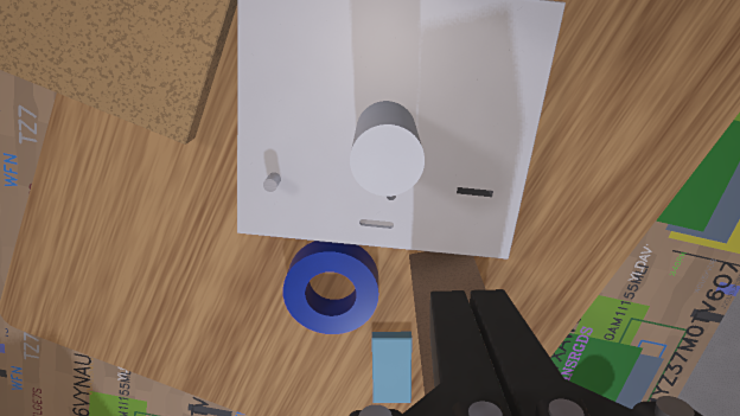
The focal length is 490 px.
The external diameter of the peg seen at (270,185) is 0.8 cm.
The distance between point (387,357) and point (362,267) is 7.8 cm.
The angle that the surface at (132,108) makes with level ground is 0°.
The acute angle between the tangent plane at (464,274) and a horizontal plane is 90°.
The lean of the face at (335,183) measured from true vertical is 90°.
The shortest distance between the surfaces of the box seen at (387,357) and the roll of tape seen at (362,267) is 1.8 cm.
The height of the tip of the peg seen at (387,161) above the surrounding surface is 5.7 cm.
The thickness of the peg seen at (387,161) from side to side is 3.3 cm.
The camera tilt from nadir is 23°.
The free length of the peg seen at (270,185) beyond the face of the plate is 1.1 cm.
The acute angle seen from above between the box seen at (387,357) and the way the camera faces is 4°.
